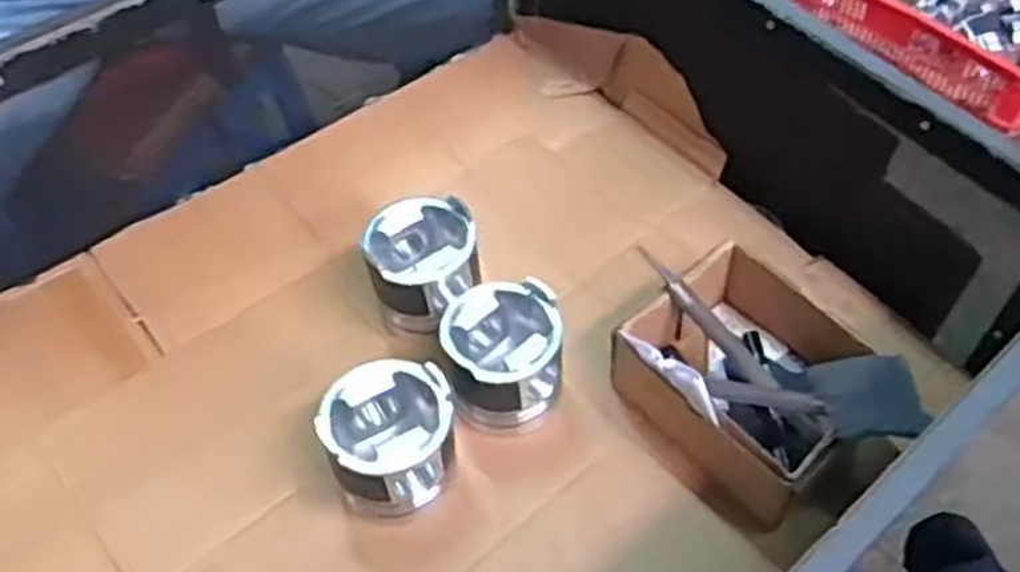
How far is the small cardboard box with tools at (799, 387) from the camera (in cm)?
78.8
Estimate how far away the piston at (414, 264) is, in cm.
86.2
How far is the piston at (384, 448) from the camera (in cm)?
74.7
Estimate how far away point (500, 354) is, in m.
0.755
